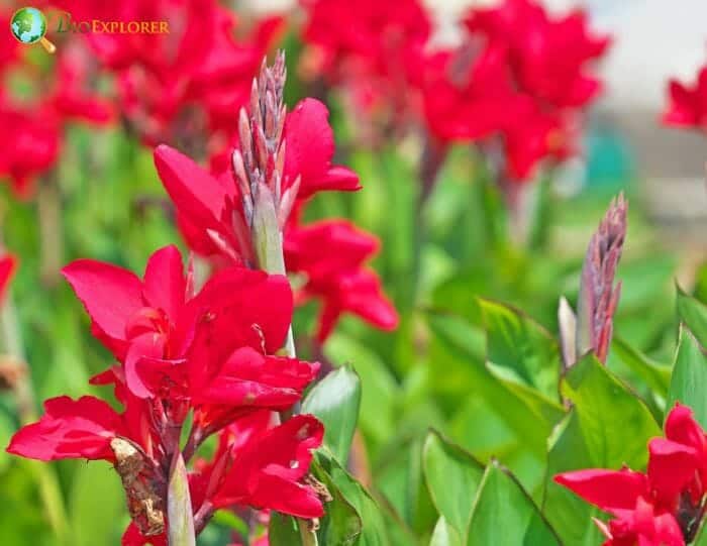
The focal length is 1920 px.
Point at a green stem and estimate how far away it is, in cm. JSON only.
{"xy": [276, 266], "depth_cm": 135.4}
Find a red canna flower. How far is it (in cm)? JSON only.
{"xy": [184, 379], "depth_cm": 132.2}
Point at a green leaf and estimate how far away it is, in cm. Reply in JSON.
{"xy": [593, 443], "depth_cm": 157.8}
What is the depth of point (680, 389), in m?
1.50
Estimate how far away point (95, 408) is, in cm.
136.3
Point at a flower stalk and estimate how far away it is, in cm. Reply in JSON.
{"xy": [269, 193], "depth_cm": 134.0}
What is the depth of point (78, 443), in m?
1.35
